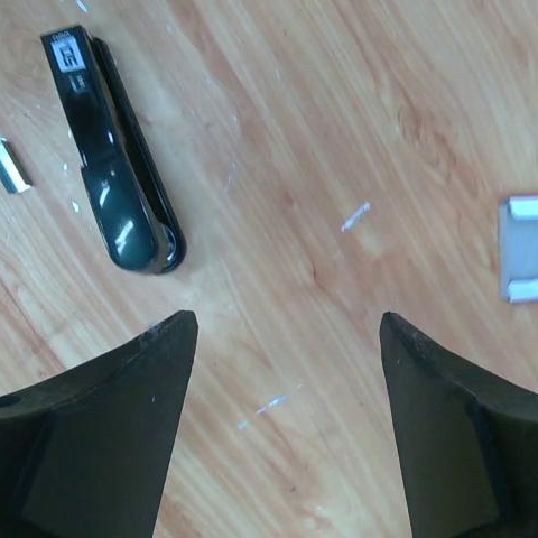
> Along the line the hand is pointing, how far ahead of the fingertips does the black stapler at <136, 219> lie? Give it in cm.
8.8 cm more.
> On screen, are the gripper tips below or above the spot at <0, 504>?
In the shot, the gripper tips are above the spot at <0, 504>.
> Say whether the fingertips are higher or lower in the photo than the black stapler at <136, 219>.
In the photo, the fingertips appear lower than the black stapler at <136, 219>.
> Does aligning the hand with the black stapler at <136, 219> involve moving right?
nope
